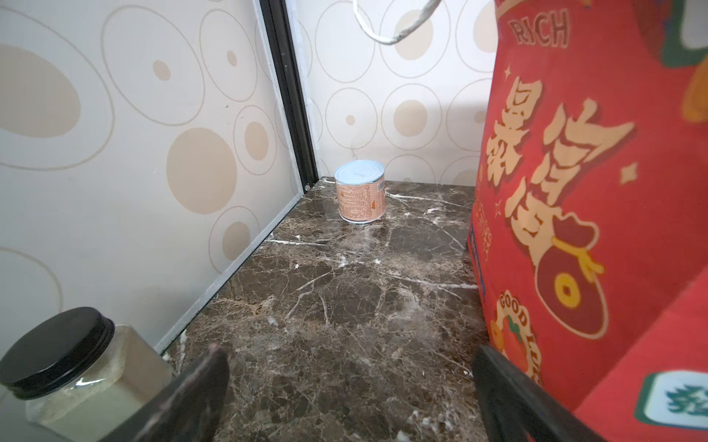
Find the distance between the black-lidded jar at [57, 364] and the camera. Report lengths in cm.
12.4 centimetres.
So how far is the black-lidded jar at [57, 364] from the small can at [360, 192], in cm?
29.1 centimetres.
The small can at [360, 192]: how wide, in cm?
7.0 centimetres.
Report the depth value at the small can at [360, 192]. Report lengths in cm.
34.3 centimetres.
